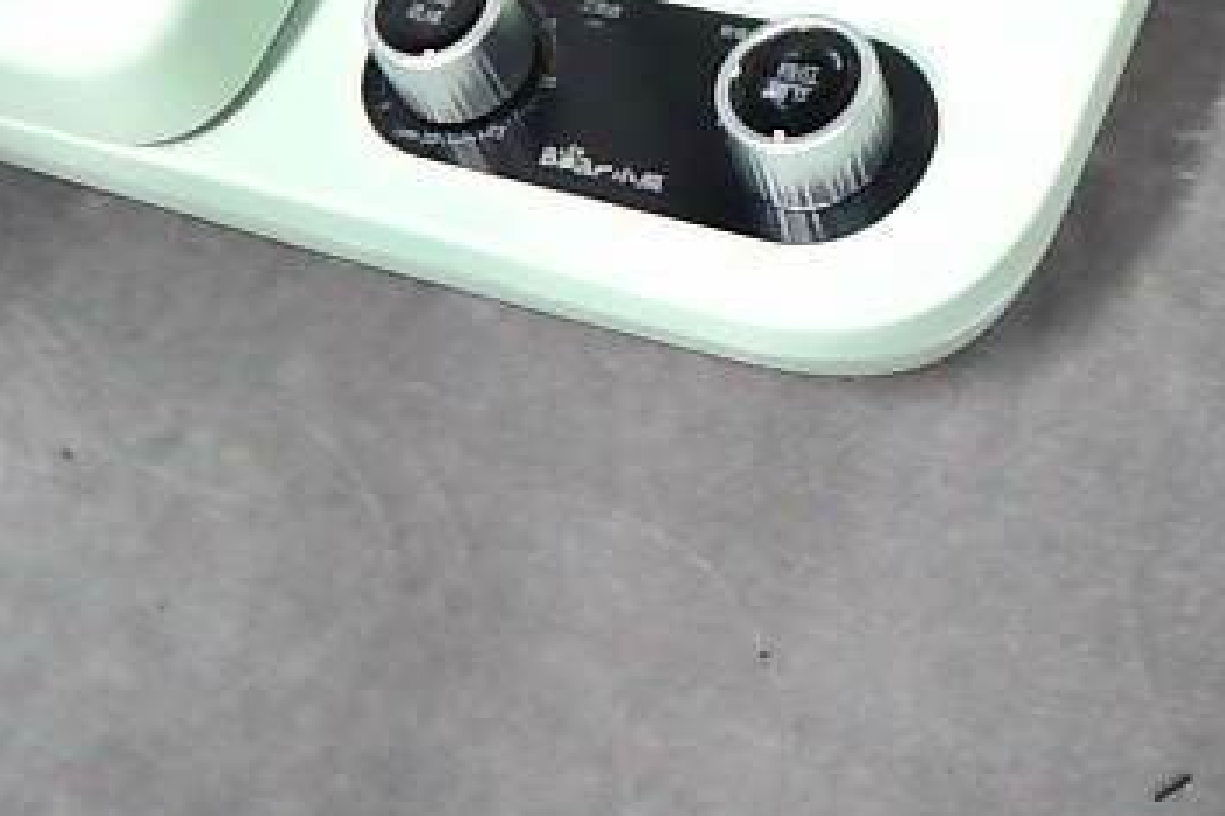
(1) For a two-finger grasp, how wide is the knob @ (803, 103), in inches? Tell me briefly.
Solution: From the image, the width of the knob @ (803, 103) is estimated at 1.2 in.
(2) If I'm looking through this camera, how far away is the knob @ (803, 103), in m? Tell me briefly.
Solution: Looking through the camera, the knob @ (803, 103) is about 0.307 m away.
